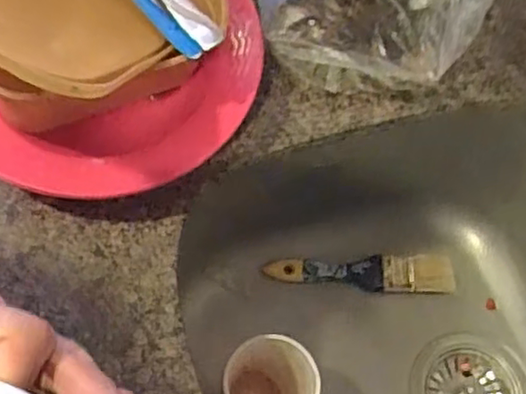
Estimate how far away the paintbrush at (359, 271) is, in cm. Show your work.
Edge pixels: (262, 273), (454, 273)
True size parallel to the image plane ~ 18.9 cm
Size in the image = 454 - 262 = 192 px
Focal length ~ 660 px
Distance from the camera = focal length * true size / size in the image = 660 * 18.9 / 192 = 65.0 cm
